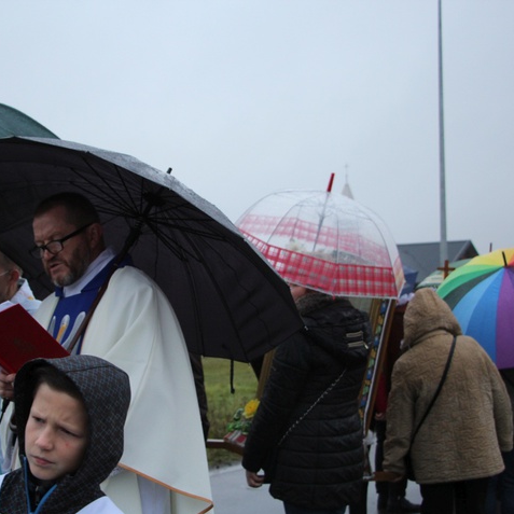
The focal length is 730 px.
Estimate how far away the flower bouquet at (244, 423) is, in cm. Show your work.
Edges: (254, 398), (236, 446)
True size ≈ 38.1 cm
Size in pixels = √((254 − 236)² + (446 − 398)²) = 51 px
Depth = focal length × true size ÷ size in pixels = 730 × 38.1 ÷ 51 = 545.4 cm
